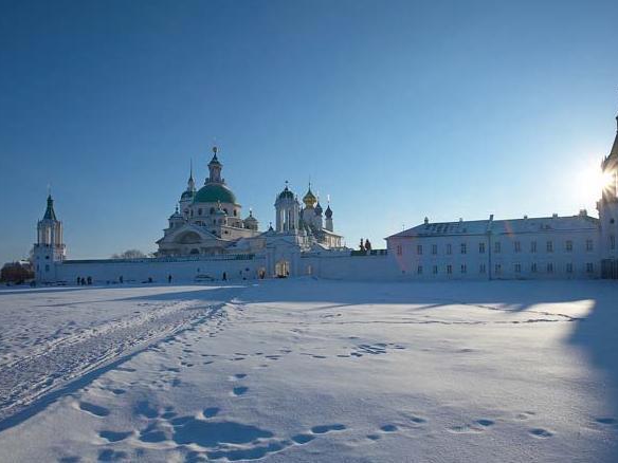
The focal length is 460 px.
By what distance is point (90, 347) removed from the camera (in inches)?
410

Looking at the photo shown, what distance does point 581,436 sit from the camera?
14.7 feet

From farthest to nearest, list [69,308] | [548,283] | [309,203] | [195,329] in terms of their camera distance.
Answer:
1. [309,203]
2. [548,283]
3. [69,308]
4. [195,329]

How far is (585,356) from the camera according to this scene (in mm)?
8014

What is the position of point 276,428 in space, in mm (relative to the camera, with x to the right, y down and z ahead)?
(-352, 2158, 4994)

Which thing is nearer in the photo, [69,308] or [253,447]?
[253,447]

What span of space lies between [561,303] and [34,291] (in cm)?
3956

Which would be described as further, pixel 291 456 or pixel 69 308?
pixel 69 308

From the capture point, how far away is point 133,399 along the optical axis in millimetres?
6234

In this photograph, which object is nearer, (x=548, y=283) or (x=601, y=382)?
(x=601, y=382)

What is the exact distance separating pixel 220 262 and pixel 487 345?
48.4 m

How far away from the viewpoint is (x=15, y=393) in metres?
6.75

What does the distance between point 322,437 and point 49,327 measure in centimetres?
1236

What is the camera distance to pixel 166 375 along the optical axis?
7.43 m

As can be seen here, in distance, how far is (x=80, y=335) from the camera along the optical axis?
12106 mm

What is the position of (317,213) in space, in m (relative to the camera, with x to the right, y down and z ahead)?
(1.54, -3.15, 78.17)

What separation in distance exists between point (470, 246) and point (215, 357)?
42.0 m

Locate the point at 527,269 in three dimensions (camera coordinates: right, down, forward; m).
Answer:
(21.47, 3.70, 44.50)

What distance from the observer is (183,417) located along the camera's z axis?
17.8ft

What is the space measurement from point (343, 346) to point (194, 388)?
3.82 metres

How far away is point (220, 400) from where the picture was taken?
603 cm

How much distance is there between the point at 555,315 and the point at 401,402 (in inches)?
437

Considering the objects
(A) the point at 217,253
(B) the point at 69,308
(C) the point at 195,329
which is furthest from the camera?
(A) the point at 217,253
